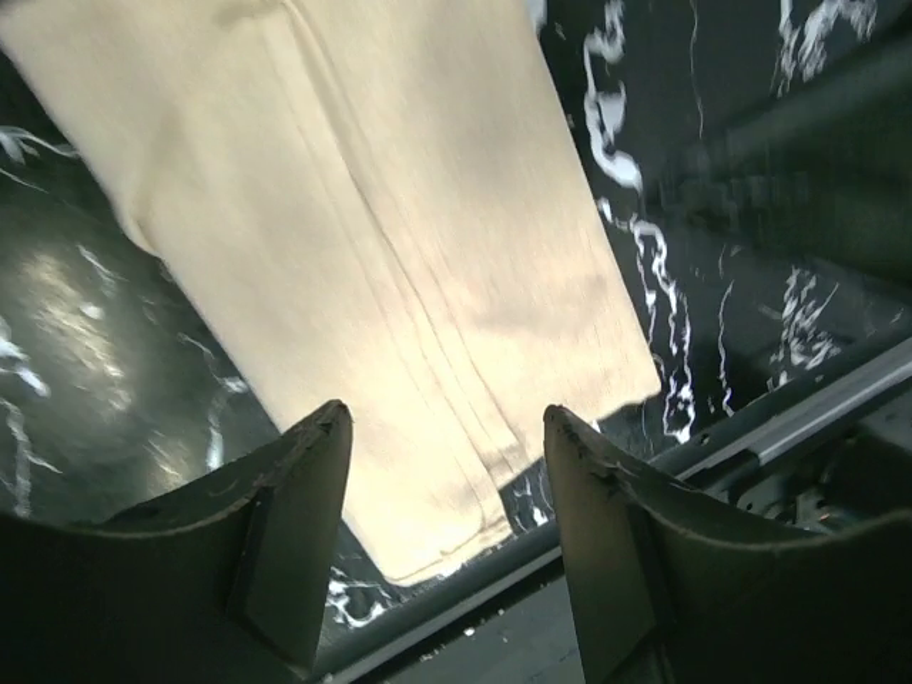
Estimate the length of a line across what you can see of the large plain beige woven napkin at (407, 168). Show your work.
True size ≈ 16.8 cm
Edge pixels: (198, 309), (547, 75)
Apparent size = √((547 - 198)² + (309 - 75)²) = 420 px
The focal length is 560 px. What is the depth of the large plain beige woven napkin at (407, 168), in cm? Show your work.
Depth = focal length · true size / apparent size = 560 · 16.8 / 420 = 22.4 cm
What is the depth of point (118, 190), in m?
0.186
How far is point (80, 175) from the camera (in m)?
0.187
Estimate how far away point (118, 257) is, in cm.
19.8
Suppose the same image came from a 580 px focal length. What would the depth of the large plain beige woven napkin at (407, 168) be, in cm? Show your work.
Depth = focal length · true size / apparent size = 580 · 16.8 / 420 = 23.2 cm
